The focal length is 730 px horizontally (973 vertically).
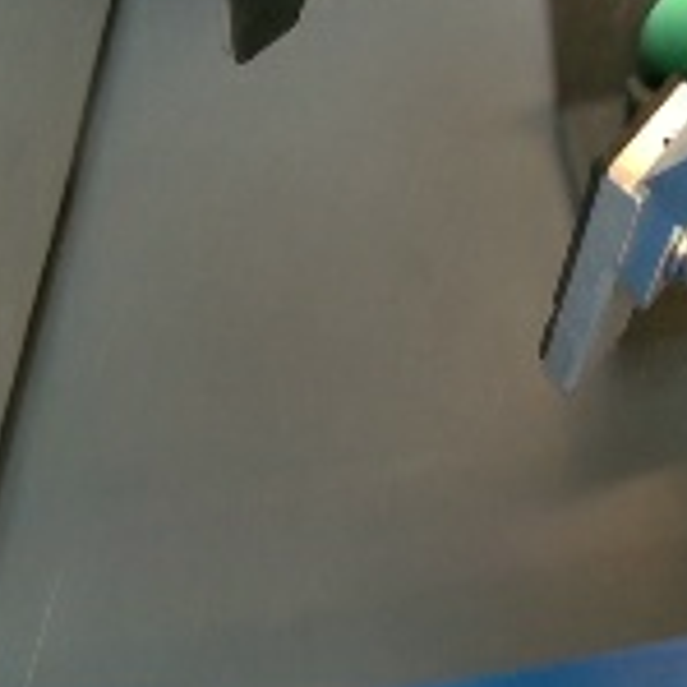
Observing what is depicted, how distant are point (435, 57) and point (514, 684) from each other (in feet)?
0.72

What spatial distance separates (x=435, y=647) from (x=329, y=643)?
0.03 m

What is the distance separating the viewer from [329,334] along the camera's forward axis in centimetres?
25.4

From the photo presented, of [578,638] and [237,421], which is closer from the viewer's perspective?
[578,638]

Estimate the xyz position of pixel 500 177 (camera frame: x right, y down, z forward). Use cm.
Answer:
(5.9, -4.7, 27.0)

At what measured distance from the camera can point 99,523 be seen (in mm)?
239

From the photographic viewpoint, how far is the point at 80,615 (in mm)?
225

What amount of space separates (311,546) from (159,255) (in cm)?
11.9

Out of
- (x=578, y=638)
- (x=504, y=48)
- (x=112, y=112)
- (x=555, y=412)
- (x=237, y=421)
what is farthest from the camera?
(x=112, y=112)

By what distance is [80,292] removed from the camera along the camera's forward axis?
0.947 ft

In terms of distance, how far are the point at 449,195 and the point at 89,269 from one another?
146 mm

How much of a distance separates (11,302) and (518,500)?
0.19m

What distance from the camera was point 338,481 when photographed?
22.7cm

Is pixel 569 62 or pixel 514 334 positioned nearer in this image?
pixel 514 334

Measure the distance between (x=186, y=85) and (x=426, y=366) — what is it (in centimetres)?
17.0

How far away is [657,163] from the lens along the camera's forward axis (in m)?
0.10

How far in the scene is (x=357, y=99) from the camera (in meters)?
0.31

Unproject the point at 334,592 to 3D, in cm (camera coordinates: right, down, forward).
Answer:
(-0.3, 5.4, 21.2)

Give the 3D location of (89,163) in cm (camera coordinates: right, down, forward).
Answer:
(-11.4, -6.1, 32.5)

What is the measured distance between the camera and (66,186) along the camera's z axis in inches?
12.60

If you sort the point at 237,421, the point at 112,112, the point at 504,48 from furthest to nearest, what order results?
the point at 112,112, the point at 504,48, the point at 237,421

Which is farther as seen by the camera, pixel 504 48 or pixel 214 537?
pixel 504 48

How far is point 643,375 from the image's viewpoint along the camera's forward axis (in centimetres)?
22.2
